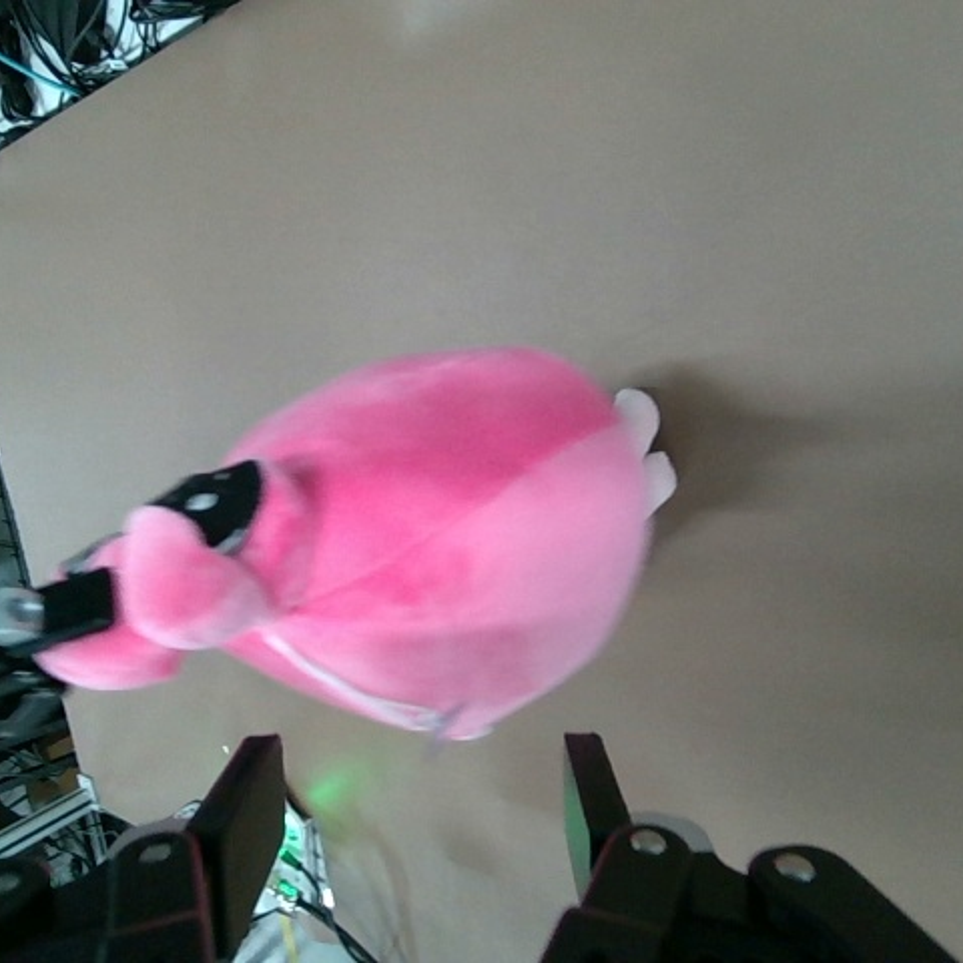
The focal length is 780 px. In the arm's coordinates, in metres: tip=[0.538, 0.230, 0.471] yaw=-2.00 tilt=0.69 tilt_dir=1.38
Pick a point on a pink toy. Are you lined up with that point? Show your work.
Pink toy: pixel (430, 538)
Going straight down, the gripper lands at: (892, 422)
Gap right in the picture ≈ -0.092 m
Gap up in the picture ≈ 0.002 m
Picture right, in the arm's axes = (cos(yaw), sin(yaw)) = (cos(-2.00), sin(-2.00)) = (-0.416, -0.909)
Picture up, in the arm's axes = (-sin(yaw), cos(yaw)) = (0.909, -0.416)
Move = gap right · picture right + gap up · picture up = -0.092 · (-0.416, -0.909) + 0.002 · (0.909, -0.416) = (0.040, 0.083) m
Goal = tip + move = (0.538, 0.230) + (0.040, 0.083) = (0.578, 0.313) m
Distance to move = √(0.040² + 0.083²) = 0.092 m
Lined up (within 0.02 m)? 0.092 ≥ 0.02, so no
